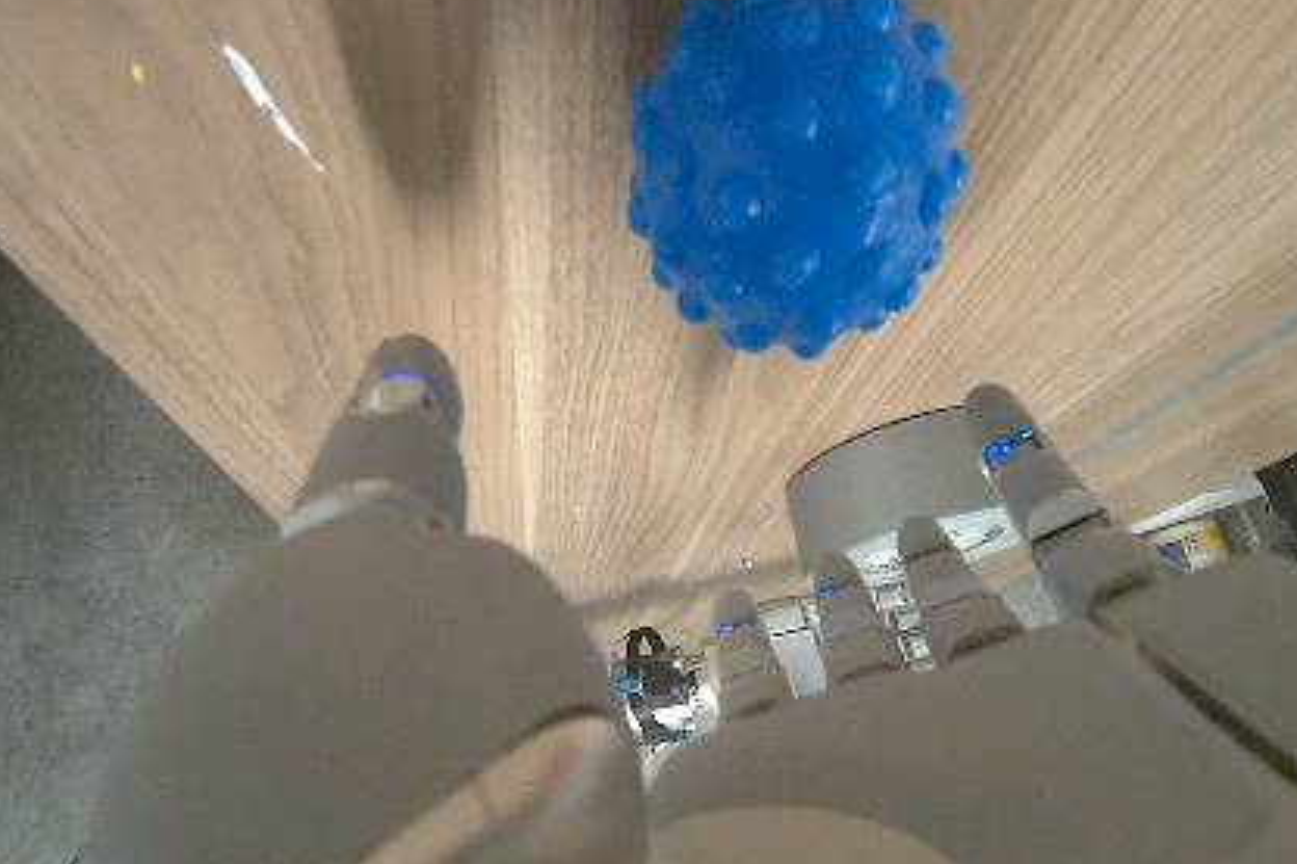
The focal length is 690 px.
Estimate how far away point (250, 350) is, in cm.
19.7
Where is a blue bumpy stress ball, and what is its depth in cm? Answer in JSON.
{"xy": [796, 107], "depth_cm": 10.4}
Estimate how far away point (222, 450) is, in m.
0.242
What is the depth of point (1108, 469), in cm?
50.1
